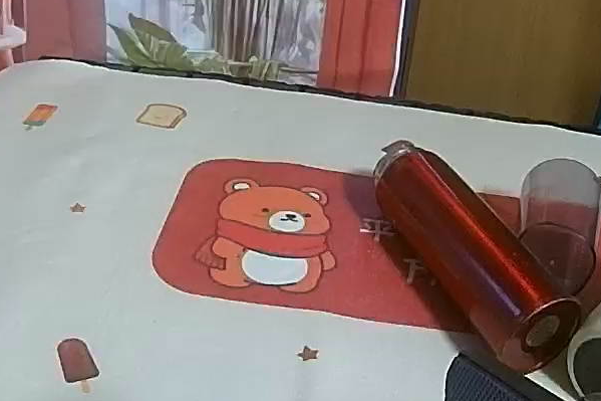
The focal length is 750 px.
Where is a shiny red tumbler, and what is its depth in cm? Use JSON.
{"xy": [474, 256], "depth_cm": 44.3}
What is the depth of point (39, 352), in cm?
42.7
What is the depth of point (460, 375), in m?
0.13
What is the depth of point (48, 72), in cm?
75.6
